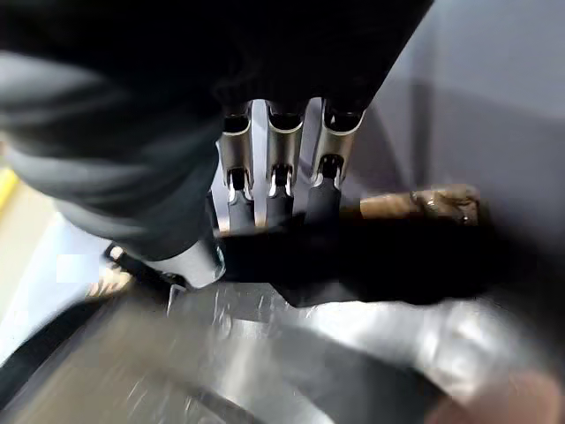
> Can you tell how far the surface at (483, 328) is from the camera? Report lengths in inches. A rough figure will do. Reply in plain English.
The range from the camera to the surface at (483, 328) is 4 inches.
> The surface at (326, 126) — depth? Report lengths in inches. A rough figure will do. Reply in plain English.
The estimated depth of the surface at (326, 126) from the camera is 4 inches.
> How far are the surface at (500, 152) and the surface at (326, 126) from each other? Report lengths in inches. A rough figure will do. Reply in plain English.
The distance of the surface at (500, 152) from the surface at (326, 126) is about 3 inches.
> Where along the depth axis is the surface at (368, 390), counting from the camera? Report lengths in inches. A rough figure will do. Reply in plain English.
The camera sees the surface at (368, 390) at a depth of 4 inches.
> Checking: how far is the surface at (500, 152) from my camera right now? Report lengths in inches. A rough figure will do. Reply in plain English.
The camera depth at the surface at (500, 152) is 4 inches.
> Please tell me whether the surface at (462, 150) or the surface at (247, 81) is farther from the camera. Reply in plain English.
Of the surface at (462, 150) and the surface at (247, 81), the one with the larger depth is the surface at (462, 150).
